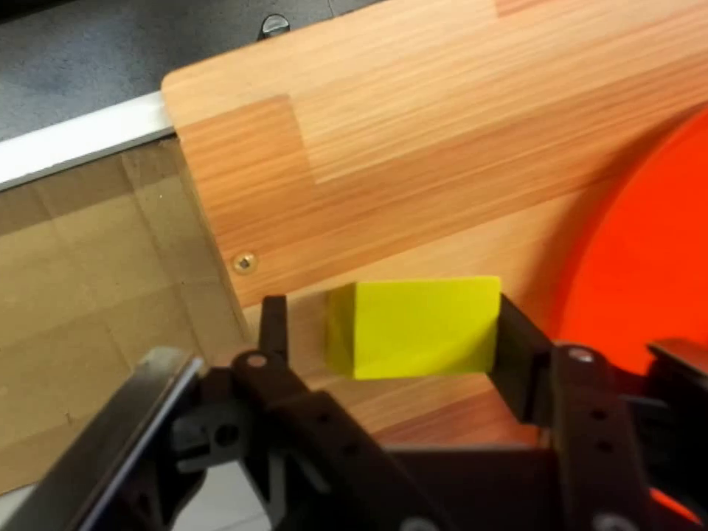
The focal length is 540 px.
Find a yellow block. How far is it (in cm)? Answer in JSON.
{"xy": [411, 329], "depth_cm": 15.0}
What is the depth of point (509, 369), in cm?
14.5
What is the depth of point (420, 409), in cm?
20.1
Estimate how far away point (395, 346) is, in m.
0.151
